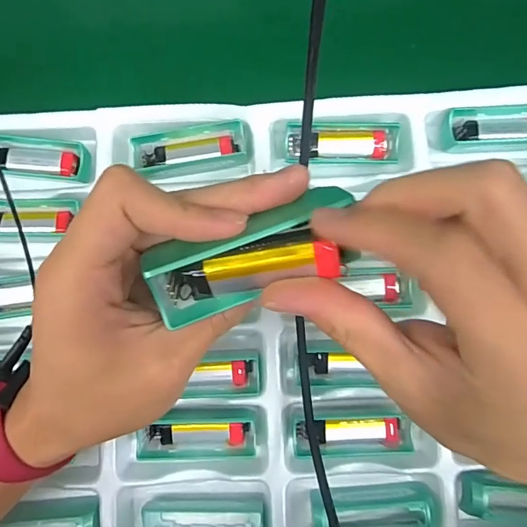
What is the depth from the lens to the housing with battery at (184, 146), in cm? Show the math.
Edges: (131, 160), (252, 138)
Physical size across the view ≈ 8.8 cm
Size in pixels = √((252 − 131)² + (160 − 138)²) = 123 px
Focal length ≈ 460 px
Depth = focal length × physical size / size in pixels = 460 × 8.8 / 123 = 32.9 cm
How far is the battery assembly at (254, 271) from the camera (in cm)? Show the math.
Edges: (167, 279), (342, 249)
Physical size across the view ≈ 6.3 cm
Size in pixels = √((342 − 167)² + (279 − 249)²) = 178 px
Depth = focal length × physical size / size in pixels = 460 × 6.3 / 178 = 16.3 cm
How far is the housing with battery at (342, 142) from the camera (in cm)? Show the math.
Edges: (285, 142), (397, 142)
Physical size across the view ≈ 8.0 cm
Size in pixels = 397 − 285 = 112 px
Depth = focal length × physical size / size in pixels = 460 × 8.0 / 112 = 32.9 cm
